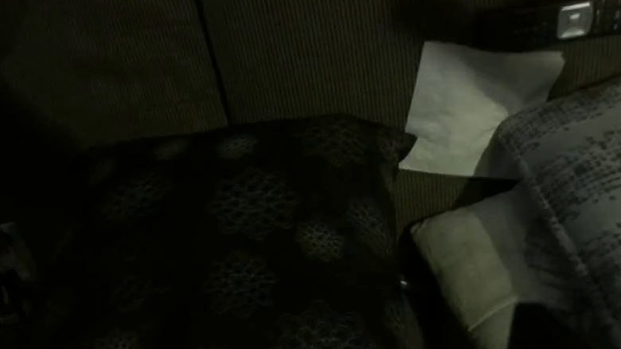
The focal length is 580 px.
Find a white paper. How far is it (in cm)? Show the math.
Position in the image: (466, 110)
Endpoints: (476, 176), (490, 52)
Apparent size = sqrt((490 - 476)^2 + (176 - 52)^2) = 125 px
Actual size: about 15.1 cm
Distance from the camera = focal length * actual size / apparent size = 580 * 15.1 / 125 = 70.1 cm
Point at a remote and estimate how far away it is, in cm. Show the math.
Position in the image: (615, 11)
Endpoints: (568, 1), (575, 40)
Apparent size = sqrt((575 - 568)^2 + (40 - 1)^2) = 40 px
Actual size: about 4.3 cm
Distance from the camera = focal length * actual size / apparent size = 580 * 4.3 / 40 = 62.4 cm
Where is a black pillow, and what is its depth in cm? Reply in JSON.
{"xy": [250, 269], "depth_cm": 56.7}
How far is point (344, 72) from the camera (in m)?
0.716
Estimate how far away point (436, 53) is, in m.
0.691
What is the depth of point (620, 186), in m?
0.549
